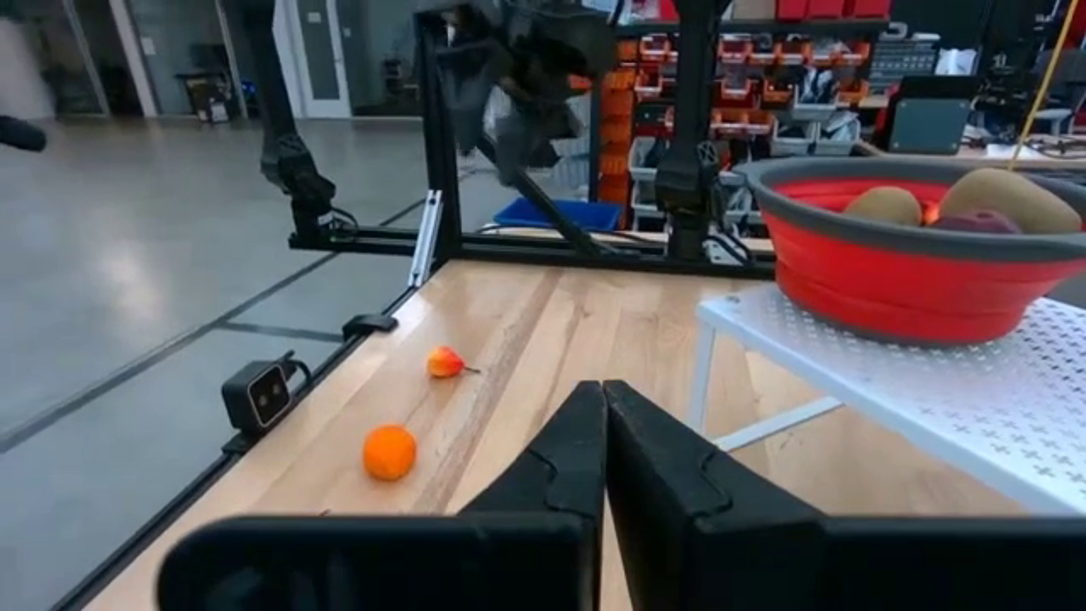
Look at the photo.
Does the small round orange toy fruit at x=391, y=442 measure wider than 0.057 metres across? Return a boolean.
false
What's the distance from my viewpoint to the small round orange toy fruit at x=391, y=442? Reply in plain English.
Along the camera's viewing axis, the small round orange toy fruit at x=391, y=442 is 0.419 metres out.
